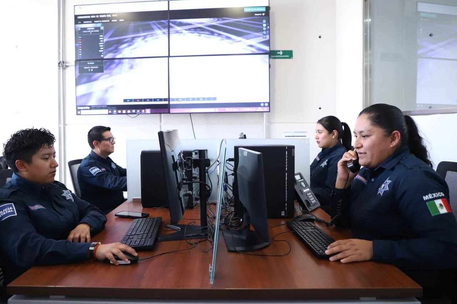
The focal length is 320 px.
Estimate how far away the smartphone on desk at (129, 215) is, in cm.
188.4
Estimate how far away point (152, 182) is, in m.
2.105
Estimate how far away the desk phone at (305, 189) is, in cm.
197.5
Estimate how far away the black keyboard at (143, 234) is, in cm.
146.9
